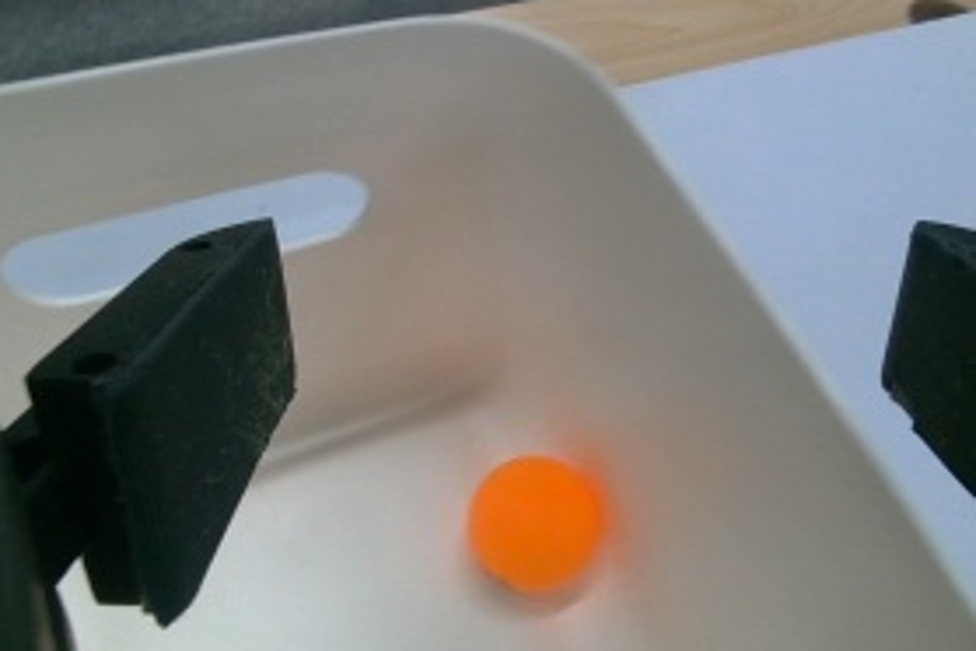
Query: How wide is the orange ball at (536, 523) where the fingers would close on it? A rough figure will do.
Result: 4 cm
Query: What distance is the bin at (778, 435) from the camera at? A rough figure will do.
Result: 14 cm
